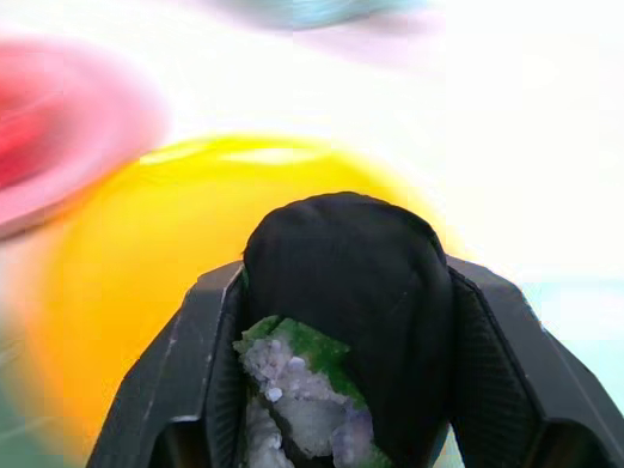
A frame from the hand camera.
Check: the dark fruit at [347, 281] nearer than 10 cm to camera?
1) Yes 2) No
1)

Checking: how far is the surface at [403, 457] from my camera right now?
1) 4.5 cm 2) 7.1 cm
2)

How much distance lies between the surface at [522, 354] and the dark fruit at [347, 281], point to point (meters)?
0.027 m

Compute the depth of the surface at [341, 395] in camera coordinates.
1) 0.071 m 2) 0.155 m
1)

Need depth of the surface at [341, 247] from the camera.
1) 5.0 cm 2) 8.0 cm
2)

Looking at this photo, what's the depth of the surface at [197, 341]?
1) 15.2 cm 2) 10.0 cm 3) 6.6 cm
3)

